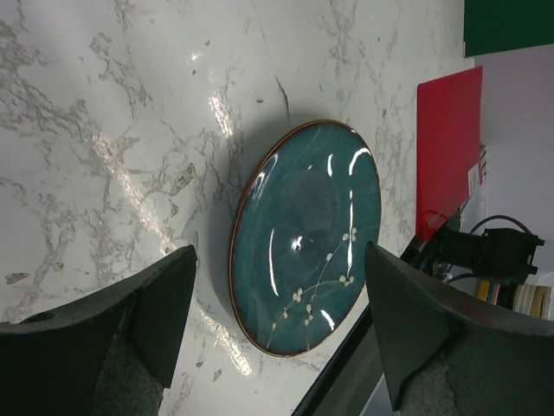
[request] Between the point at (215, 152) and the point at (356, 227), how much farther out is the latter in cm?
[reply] 12.9 cm.
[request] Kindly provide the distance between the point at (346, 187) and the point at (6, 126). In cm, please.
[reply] 27.8 cm.
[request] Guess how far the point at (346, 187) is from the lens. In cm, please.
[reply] 35.4 cm.
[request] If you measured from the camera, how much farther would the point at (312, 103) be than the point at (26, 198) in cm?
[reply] 14.6 cm.
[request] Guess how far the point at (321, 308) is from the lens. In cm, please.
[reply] 34.8 cm.
